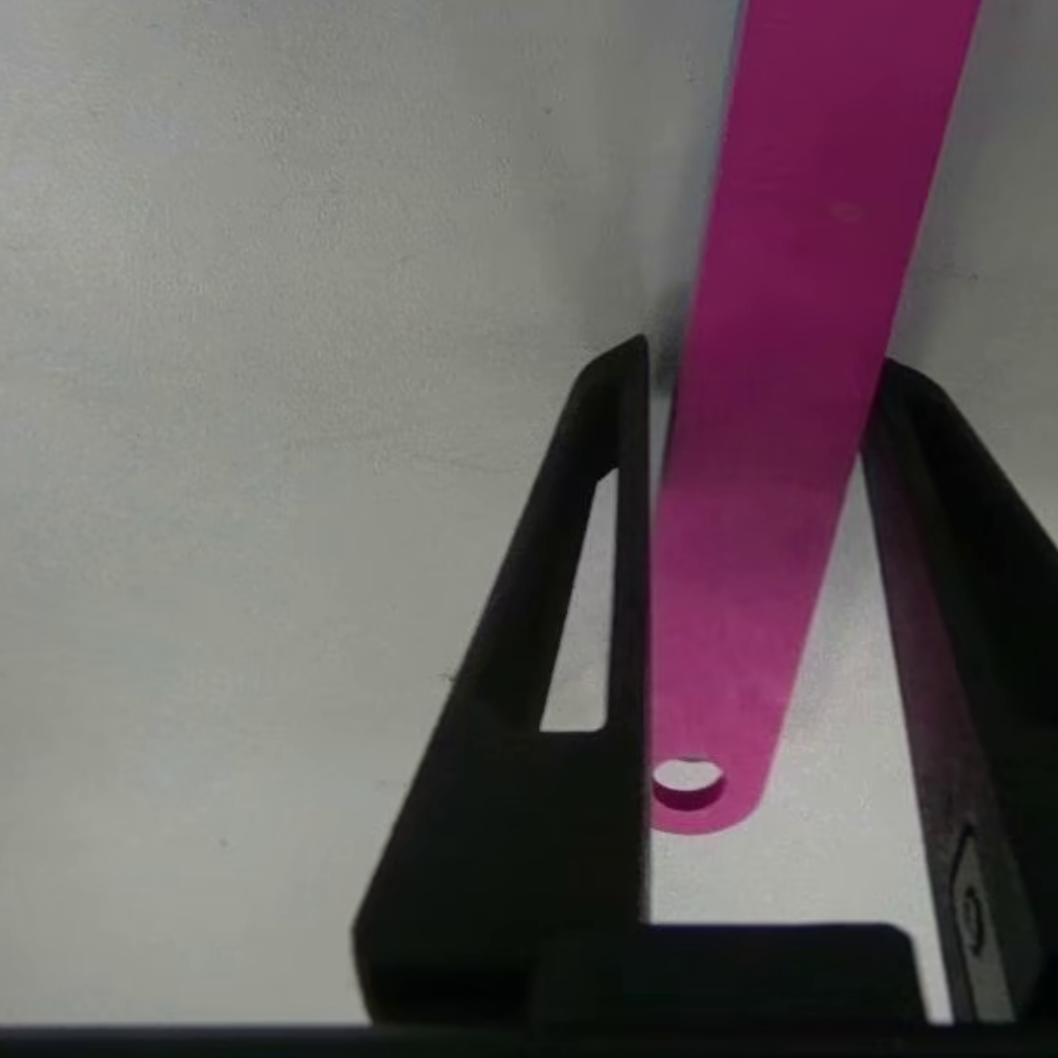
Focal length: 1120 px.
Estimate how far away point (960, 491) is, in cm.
10.2
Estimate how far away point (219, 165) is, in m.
0.12
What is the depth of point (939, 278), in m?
0.12
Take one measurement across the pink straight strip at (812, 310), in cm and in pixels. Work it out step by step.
True size ≈ 1.9 cm
Edge pixels: (699, 279), (891, 332)
Size in the image = √((891 - 699)² + (332 - 279)²) = 199 px
